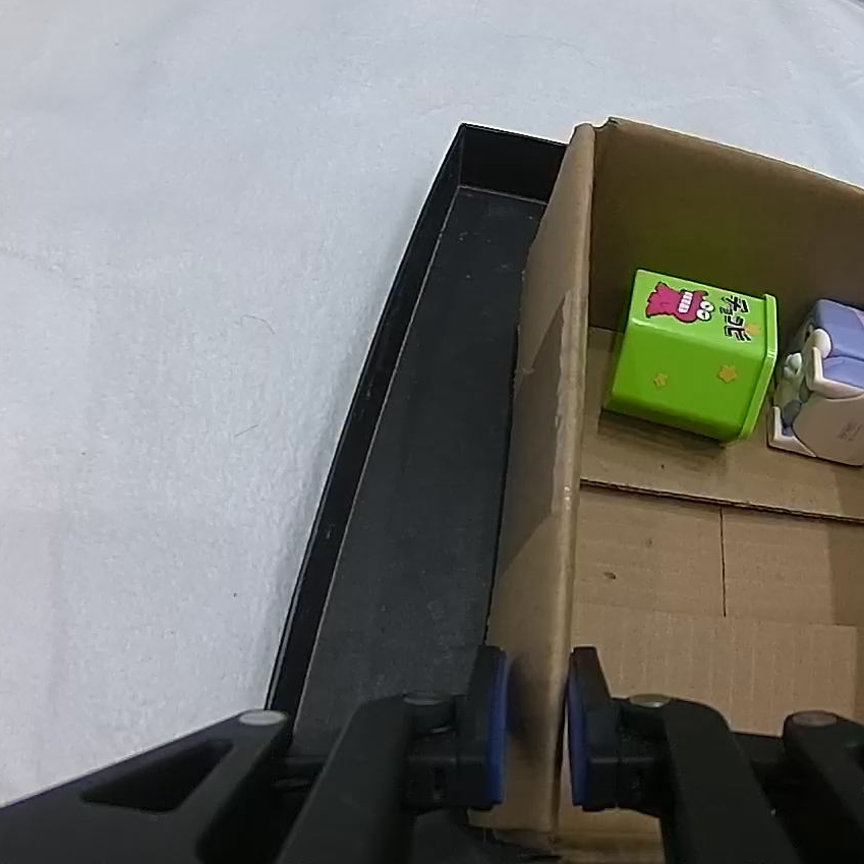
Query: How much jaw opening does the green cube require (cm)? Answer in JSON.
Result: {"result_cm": 5.1}
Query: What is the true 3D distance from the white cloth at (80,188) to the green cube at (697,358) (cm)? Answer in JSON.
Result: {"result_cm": 28.8}
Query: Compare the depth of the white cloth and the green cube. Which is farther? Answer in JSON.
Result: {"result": "white cloth"}
